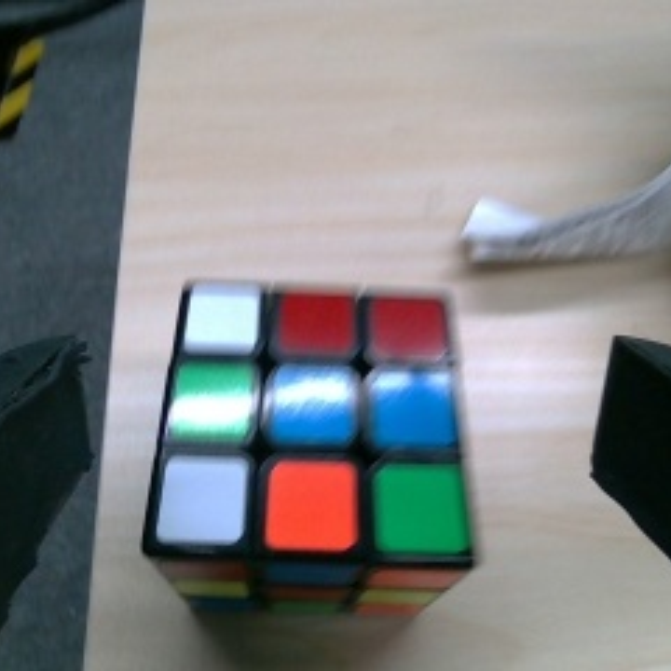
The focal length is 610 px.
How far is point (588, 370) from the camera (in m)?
0.18
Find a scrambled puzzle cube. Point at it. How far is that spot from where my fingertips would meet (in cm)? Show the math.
Where the fingertips would meet: at (342, 376), depth ≈ 11.4 cm
Scrambled puzzle cube: at (308, 521), depth ≈ 10.3 cm
Forward = object depth - fingertip depth = 10.3 - 11.4 = -1.1 cm
Right of the fingertips ≈ -0.7 cm
Down from the fingertips ≈ 2.4 cm
Total distance = √(forward² + right² + down²) = √((-1.1)² + (-0.7)² + 2.4²) = 2.7 cm
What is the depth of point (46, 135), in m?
1.19
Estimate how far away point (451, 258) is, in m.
0.21
